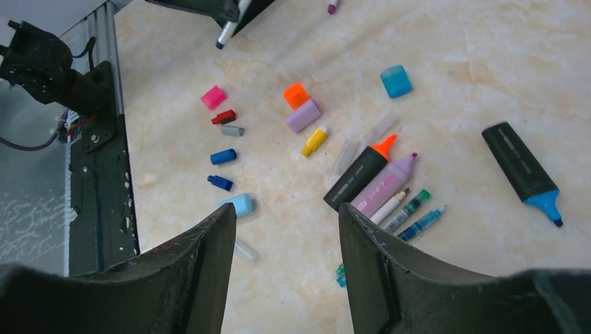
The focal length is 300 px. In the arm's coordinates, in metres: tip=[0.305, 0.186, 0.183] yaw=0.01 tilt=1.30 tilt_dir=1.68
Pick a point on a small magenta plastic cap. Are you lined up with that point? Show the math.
Small magenta plastic cap: pixel (214, 97)
Spot straight below the gripper: (349, 255)
Error right in the image: about -0.174 m
Error up in the image: about 0.225 m
Image right, in the arm's axes = (cos(yaw), sin(yaw)) = (cos(0.01), sin(0.01)) = (1.000, 0.010)
Image up, in the arm's axes = (-sin(yaw), cos(yaw)) = (-0.010, 1.000)
Move = error right * image right + error up * image up = -0.174 * (1.000, 0.010) + 0.225 * (-0.010, 1.000) = (-0.176, 0.223) m
Target = tip + move = (0.305, 0.186) + (-0.176, 0.223) = (0.129, 0.409) m
Length of the move = sqrt((-0.176)^2 + 0.223^2) = 0.284 m
Lined up (within 0.02 m)? 0.284 >= 0.02, so no
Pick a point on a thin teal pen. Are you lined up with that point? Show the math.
Thin teal pen: pixel (431, 217)
Spot straight below the gripper: (349, 255)
Error right in the image: about 0.079 m
Error up in the image: about 0.029 m
Image right, in the arm's axes = (cos(yaw), sin(yaw)) = (cos(0.01), sin(0.01)) = (1.000, 0.010)
Image up, in the arm's axes = (-sin(yaw), cos(yaw)) = (-0.010, 1.000)
Move = error right * image right + error up * image up = 0.079 * (1.000, 0.010) + 0.029 * (-0.010, 1.000) = (0.079, 0.030) m
Target = tip + move = (0.305, 0.186) + (0.079, 0.030) = (0.384, 0.216) m
Length of the move = sqrt(0.079^2 + 0.030^2) = 0.085 m
Lined up (within 0.02 m)? 0.085 >= 0.02, so no
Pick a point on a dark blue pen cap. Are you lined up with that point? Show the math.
Dark blue pen cap: pixel (222, 156)
Spot straight below the gripper: (349, 255)
Error right in the image: about -0.151 m
Error up in the image: about 0.128 m
Image right, in the arm's axes = (cos(yaw), sin(yaw)) = (cos(0.01), sin(0.01)) = (1.000, 0.010)
Image up, in the arm's axes = (-sin(yaw), cos(yaw)) = (-0.010, 1.000)
Move = error right * image right + error up * image up = -0.151 * (1.000, 0.010) + 0.128 * (-0.010, 1.000) = (-0.152, 0.126) m
Target = tip + move = (0.305, 0.186) + (-0.152, 0.126) = (0.153, 0.312) m
Length of the move = sqrt((-0.152)^2 + 0.126^2) = 0.197 m
Lined up (within 0.02 m)? 0.197 >= 0.02, so no
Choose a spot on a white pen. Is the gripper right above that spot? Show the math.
White pen: pixel (231, 26)
Spot straight below the gripper: (349, 255)
Error right in the image: about -0.085 m
Error up in the image: about 0.218 m
Image right, in the arm's axes = (cos(yaw), sin(yaw)) = (cos(0.01), sin(0.01)) = (1.000, 0.010)
Image up, in the arm's axes = (-sin(yaw), cos(yaw)) = (-0.010, 1.000)
Move = error right * image right + error up * image up = -0.085 * (1.000, 0.010) + 0.218 * (-0.010, 1.000) = (-0.087, 0.217) m
Target = tip + move = (0.305, 0.186) + (-0.087, 0.217) = (0.218, 0.403) m
Length of the move = sqrt((-0.087)^2 + 0.217^2) = 0.234 m
Lined up (within 0.02 m)? 0.234 >= 0.02, so no
